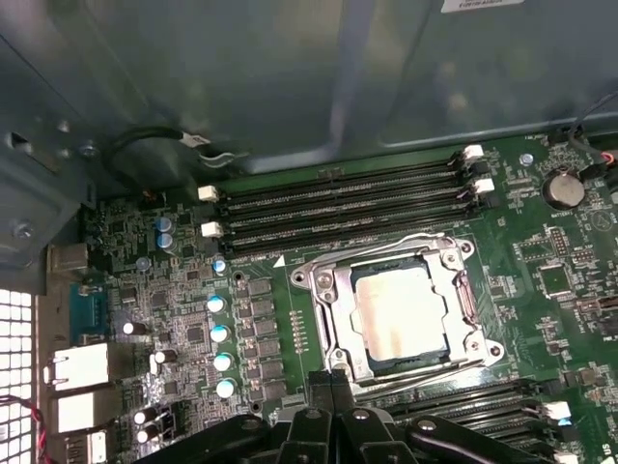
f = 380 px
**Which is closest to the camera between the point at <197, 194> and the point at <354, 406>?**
the point at <354, 406>

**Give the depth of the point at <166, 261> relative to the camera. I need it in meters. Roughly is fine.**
0.21 meters

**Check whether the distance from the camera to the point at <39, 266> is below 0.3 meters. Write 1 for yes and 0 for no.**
1

